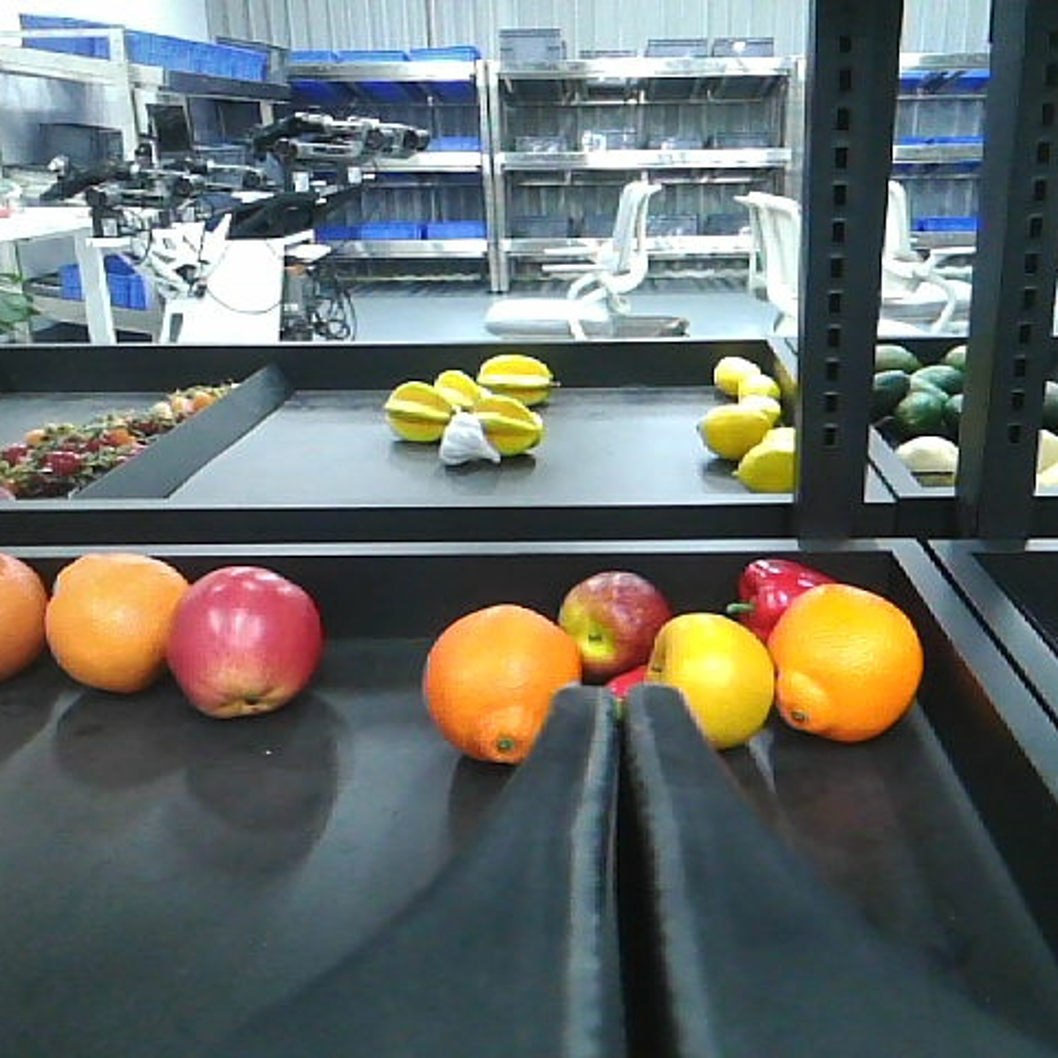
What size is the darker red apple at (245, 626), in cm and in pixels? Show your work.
Physical span ≈ 9.4 cm
Edges: (245, 567), (245, 715)
Span in pixels = 715 − 567 = 148 px
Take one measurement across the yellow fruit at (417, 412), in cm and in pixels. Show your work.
Physical span ≈ 7.0 cm
Edges: (397, 433), (438, 392)
Span in pixels = √((438 − 397)² + (433 − 392)²) = 58 px
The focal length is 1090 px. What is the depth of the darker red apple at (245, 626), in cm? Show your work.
Depth = focal length × physical span / span in pixels = 1090 × 9.4 / 148 = 69.2 cm
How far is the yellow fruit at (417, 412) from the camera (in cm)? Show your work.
Depth = focal length × physical span / span in pixels = 1090 × 7.0 / 58 = 131.6 cm
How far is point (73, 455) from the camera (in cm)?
120.8
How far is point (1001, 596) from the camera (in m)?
0.728
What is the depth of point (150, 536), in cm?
90.4
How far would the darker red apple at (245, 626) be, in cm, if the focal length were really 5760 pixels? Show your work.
Depth = focal length × physical span / span in pixels = 5760 × 9.4 / 148 = 365.8 cm
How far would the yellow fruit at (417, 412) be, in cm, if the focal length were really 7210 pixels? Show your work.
Depth = focal length × physical span / span in pixels = 7210 × 7.0 / 58 = 870.2 cm
